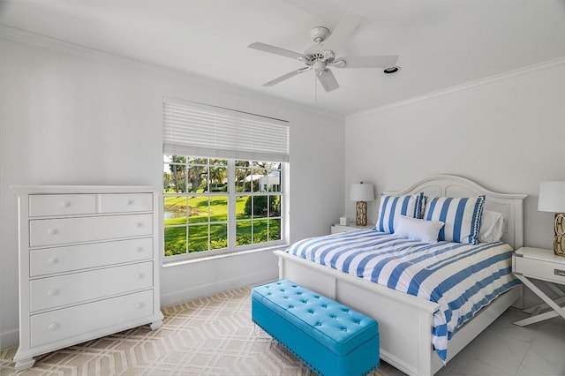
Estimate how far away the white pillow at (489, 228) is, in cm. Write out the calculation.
Edge pixels: (491, 210), (491, 242)
Real span ≈ 34.7 cm
Span in pixels = 242 − 210 = 32 px
Focal length ≈ 280 px
Distance = focal length × real span / span in pixels = 280 × 34.7 / 32 = 303.6 cm
